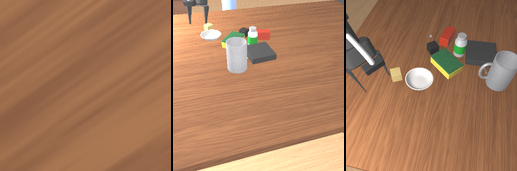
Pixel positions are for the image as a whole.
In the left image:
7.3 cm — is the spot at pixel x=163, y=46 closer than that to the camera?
Nope
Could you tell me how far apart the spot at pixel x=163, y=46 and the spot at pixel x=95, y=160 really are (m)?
0.033 m
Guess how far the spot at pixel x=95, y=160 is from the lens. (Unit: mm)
127 mm
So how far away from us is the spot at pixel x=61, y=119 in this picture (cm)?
12.4 cm
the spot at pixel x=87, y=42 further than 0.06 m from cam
Yep
